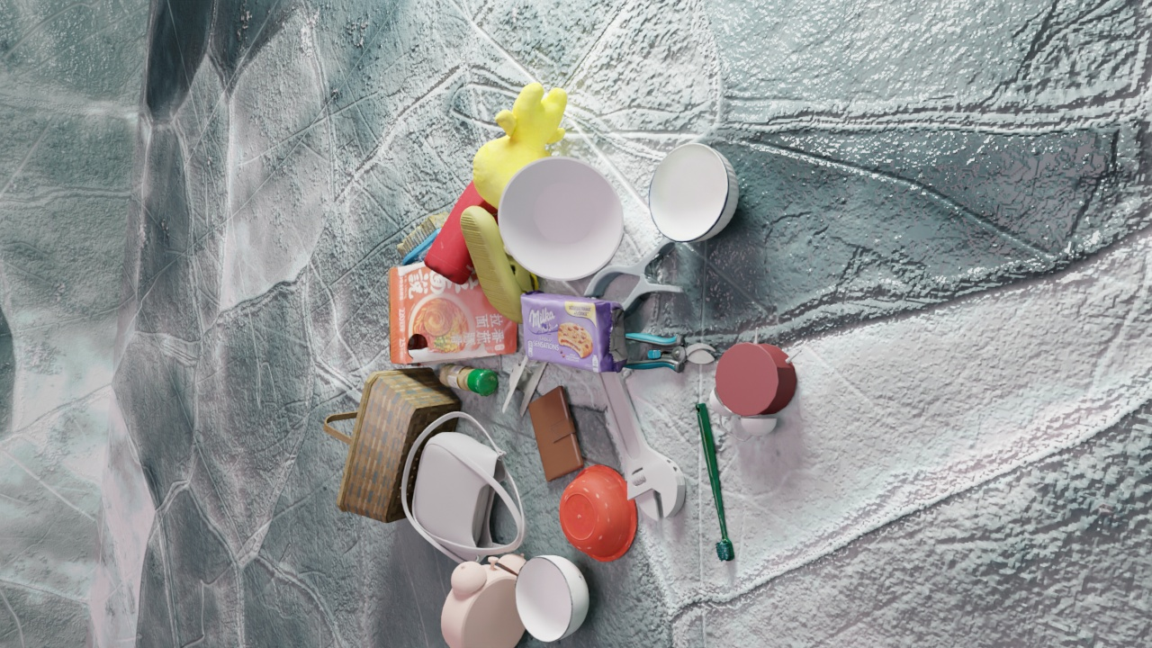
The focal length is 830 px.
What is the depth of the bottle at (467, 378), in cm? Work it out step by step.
Endpoints: (436, 373), (498, 382)
True span ≈ 9.9 cm
Apparent span = sqrt((498 - 436)^2 + (382 - 373)^2) = 63 px
Depth = focal length * true span / apparent span = 830 * 9.9 / 63 = 130.4 cm
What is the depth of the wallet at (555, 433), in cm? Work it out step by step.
Endpoints: (546, 393), (566, 474)
True span ≈ 12.1 cm
Apparent span = sqrt((566 - 546)^2 + (474 - 393)^2) = 83 px
Depth = focal length * true span / apparent span = 830 * 12.1 / 83 = 121.0 cm
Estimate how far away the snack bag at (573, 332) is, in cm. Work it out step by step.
Endpoints: (521, 330), (625, 341)
True span ≈ 14.3 cm
Apparent span = sqrt((625 - 521)^2 + (341 - 330)^2) = 105 px
Depth = focal length * true span / apparent span = 830 * 14.3 / 105 = 113.0 cm
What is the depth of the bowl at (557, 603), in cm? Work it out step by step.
Endpoints: (552, 555), (552, 641)
True span ≈ 12.0 cm
Apparent span = 641 - 555 = 86 px
Depth = focal length * true span / apparent span = 830 * 12.0 / 86 = 115.8 cm
